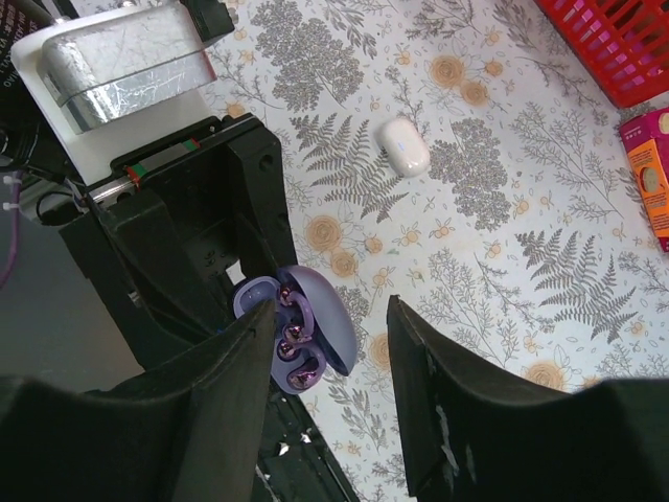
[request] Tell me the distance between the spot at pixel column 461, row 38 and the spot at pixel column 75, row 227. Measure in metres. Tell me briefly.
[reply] It's about 0.495 m.
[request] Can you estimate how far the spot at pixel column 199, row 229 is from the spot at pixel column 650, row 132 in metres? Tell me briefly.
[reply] About 0.475 m.
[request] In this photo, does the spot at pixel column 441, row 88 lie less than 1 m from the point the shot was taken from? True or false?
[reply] true
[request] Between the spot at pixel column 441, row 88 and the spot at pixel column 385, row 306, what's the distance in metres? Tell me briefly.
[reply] approx 0.260 m
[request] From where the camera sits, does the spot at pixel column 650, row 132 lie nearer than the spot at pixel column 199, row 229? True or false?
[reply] false
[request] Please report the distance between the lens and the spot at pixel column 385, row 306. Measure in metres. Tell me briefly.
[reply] 0.451 m or so.
